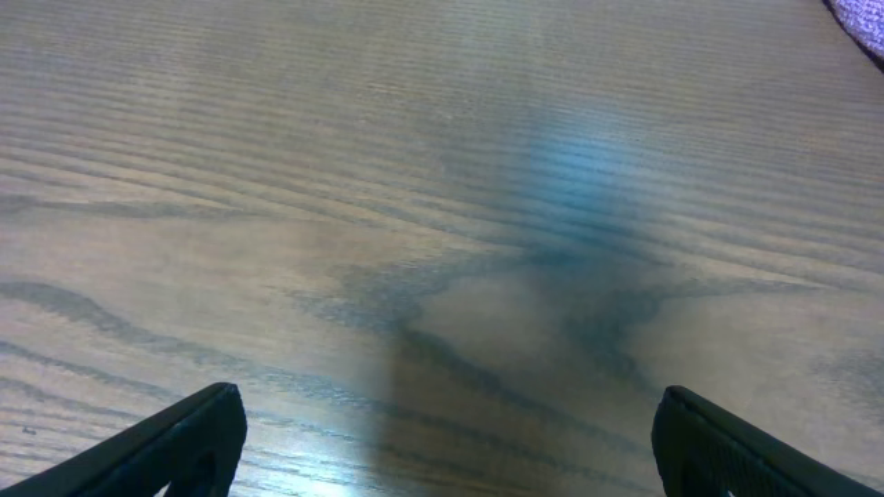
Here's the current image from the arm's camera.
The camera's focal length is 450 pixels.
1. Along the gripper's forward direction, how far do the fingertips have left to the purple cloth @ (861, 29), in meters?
0.197 m
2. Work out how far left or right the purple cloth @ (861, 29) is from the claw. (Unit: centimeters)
right by 22.3 cm
